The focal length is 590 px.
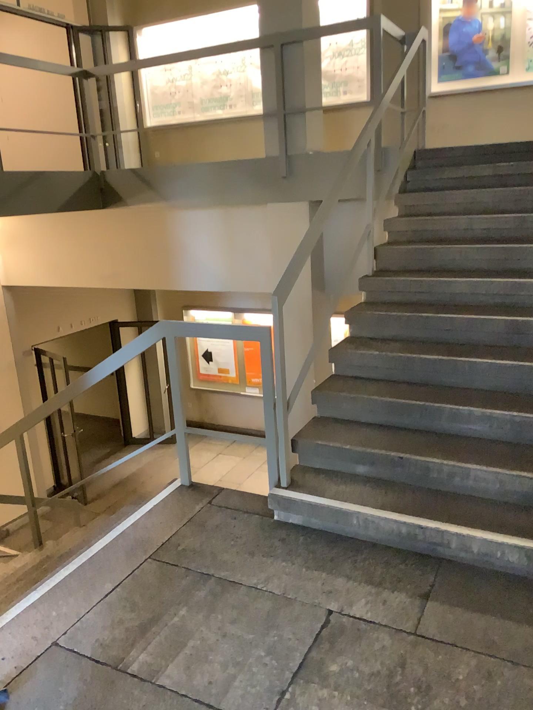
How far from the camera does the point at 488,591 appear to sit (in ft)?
7.50

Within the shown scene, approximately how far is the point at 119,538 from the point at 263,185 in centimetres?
309

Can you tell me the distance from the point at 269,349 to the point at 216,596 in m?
1.07

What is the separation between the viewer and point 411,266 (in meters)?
3.88

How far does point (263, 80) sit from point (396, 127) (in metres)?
1.13

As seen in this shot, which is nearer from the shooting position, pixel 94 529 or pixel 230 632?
pixel 230 632

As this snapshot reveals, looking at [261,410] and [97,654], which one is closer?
[97,654]

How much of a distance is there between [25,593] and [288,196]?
3.30 metres

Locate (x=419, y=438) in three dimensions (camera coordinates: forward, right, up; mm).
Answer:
(2857, 747, -442)

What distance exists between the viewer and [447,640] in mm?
2047

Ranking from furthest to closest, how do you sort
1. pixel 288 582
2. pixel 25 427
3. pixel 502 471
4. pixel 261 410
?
pixel 25 427 > pixel 261 410 > pixel 502 471 > pixel 288 582

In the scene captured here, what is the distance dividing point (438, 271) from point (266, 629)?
97.3 inches

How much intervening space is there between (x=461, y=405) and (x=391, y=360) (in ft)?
1.57

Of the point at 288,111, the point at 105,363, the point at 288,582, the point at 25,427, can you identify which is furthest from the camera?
the point at 288,111

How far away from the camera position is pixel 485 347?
10.5ft

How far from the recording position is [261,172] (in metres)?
4.93

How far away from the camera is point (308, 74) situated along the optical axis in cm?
455

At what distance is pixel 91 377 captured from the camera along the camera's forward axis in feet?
11.1

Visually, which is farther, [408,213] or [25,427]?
[408,213]

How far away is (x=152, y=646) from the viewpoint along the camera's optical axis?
210 cm

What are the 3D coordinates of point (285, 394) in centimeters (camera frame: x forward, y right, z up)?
(289, 10, -23)

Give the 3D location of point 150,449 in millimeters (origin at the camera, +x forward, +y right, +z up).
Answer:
(3328, -653, -578)

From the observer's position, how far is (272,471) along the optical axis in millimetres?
2891
